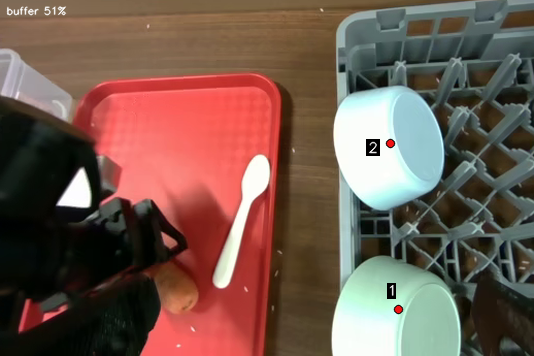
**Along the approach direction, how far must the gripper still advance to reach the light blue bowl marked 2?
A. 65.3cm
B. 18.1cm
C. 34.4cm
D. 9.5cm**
B

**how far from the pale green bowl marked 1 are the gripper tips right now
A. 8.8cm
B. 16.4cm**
B

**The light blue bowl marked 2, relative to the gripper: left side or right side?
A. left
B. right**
B

